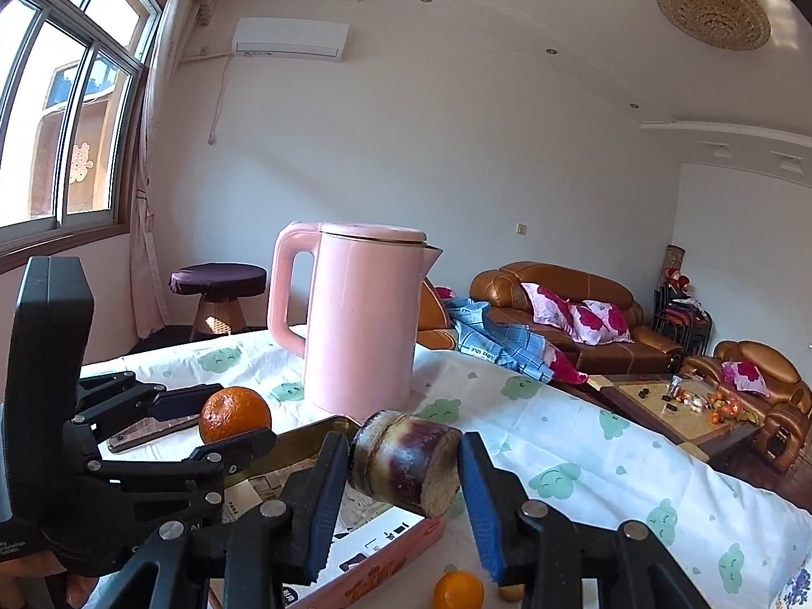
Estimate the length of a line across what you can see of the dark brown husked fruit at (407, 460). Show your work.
Actual size ≈ 3.1 cm
Edges: (394, 505), (420, 418)
Size in the image = √((420 − 394)² + (505 − 418)²) = 91 px
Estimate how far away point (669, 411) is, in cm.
128.8
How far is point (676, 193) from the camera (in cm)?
309.7
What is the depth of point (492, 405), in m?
0.43
